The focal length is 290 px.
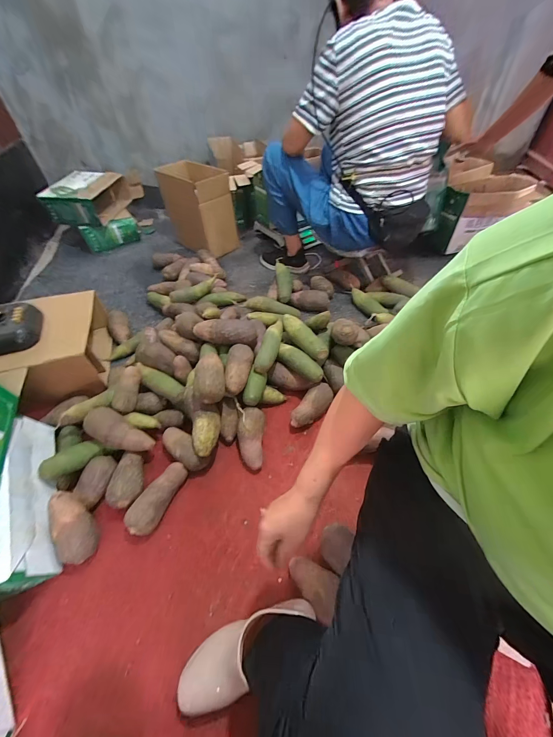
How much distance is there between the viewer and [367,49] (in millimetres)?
767

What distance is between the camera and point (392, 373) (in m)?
0.261

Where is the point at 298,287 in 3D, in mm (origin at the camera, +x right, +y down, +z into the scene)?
(92, -346, 1215)

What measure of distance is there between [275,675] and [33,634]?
1.659 ft

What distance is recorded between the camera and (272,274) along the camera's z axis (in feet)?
4.495

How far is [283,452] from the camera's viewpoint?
2.524 feet

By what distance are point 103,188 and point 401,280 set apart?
5.416 ft

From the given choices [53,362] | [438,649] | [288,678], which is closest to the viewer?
[438,649]

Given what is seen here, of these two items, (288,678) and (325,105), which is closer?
(288,678)

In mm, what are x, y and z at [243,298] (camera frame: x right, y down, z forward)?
(-138, -295, 1210)

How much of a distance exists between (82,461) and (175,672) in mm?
477

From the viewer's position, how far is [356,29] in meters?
0.761

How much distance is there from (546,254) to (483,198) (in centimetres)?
149.3

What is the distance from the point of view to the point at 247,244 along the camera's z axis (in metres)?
1.599

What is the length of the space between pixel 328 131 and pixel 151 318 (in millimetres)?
925

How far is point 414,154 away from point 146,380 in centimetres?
106.9

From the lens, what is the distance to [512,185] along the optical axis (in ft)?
4.203

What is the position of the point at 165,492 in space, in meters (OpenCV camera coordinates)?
(-0.258, 0.288, 0.660)

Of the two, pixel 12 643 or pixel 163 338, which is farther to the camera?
pixel 163 338

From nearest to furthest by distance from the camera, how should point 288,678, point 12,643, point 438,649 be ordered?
point 438,649, point 288,678, point 12,643

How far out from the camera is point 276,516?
39.4 centimetres

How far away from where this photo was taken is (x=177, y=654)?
1.698 feet
